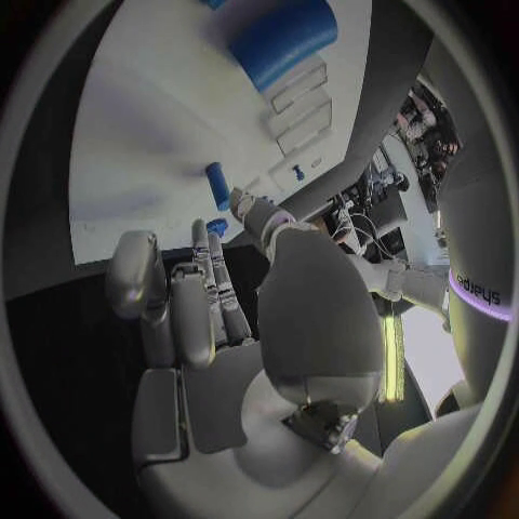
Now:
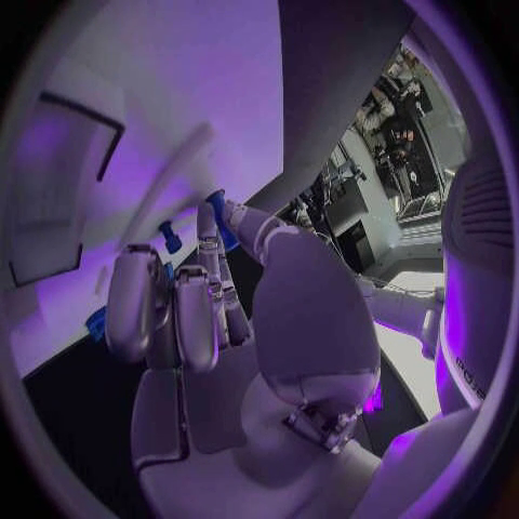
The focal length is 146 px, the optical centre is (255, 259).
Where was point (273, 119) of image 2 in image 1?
[347, 131]
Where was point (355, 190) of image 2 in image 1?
[396, 197]
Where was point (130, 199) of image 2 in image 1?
[298, 145]
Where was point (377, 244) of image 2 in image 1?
[415, 257]
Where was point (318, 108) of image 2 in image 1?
[366, 126]
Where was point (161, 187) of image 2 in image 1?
[308, 146]
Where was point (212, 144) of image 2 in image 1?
[327, 136]
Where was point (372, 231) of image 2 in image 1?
[410, 242]
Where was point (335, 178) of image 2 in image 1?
[377, 183]
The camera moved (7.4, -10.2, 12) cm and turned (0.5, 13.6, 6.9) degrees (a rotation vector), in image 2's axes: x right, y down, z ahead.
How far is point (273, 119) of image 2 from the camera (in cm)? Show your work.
In image 1: (347, 131)
Lens distortion: too large to triangulate
Depth ≈ 9.3 cm
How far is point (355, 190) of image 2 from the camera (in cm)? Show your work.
In image 1: (396, 197)
Lens distortion: too large to triangulate
Depth ≈ 119.8 cm
